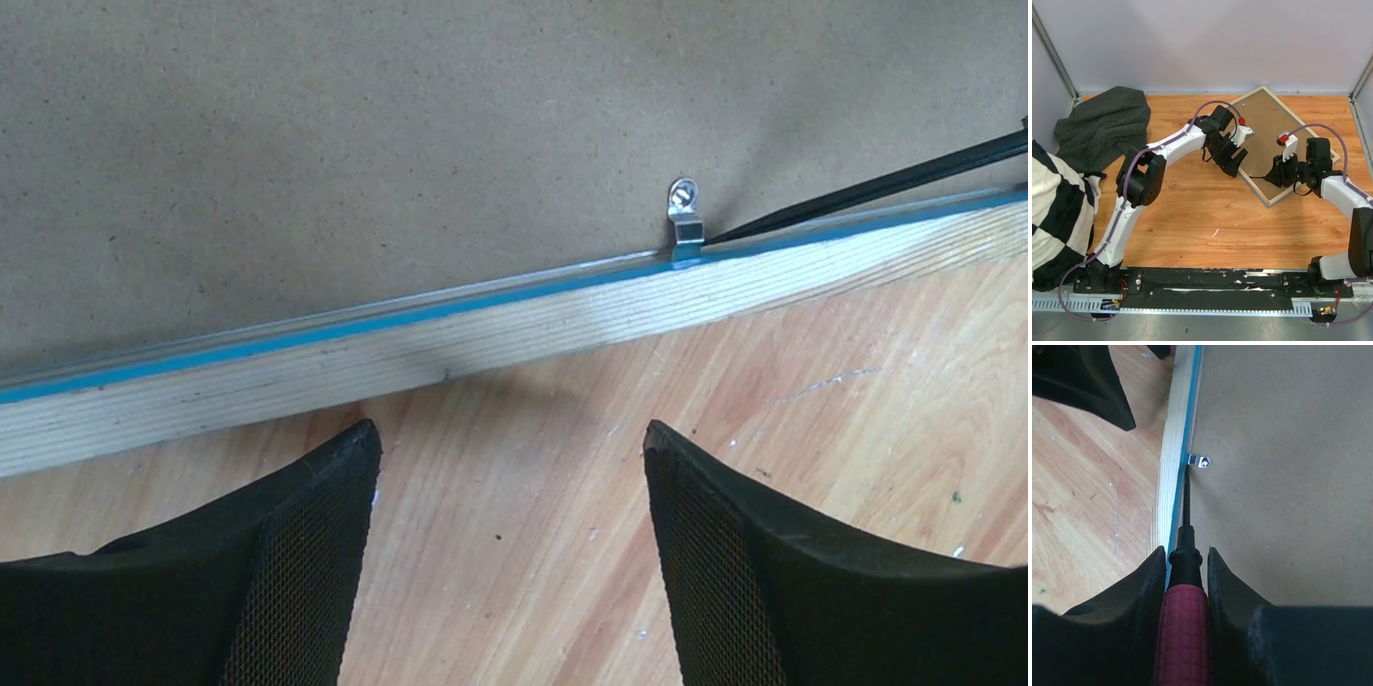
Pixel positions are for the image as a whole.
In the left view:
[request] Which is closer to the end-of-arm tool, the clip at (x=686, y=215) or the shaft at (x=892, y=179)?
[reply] The clip
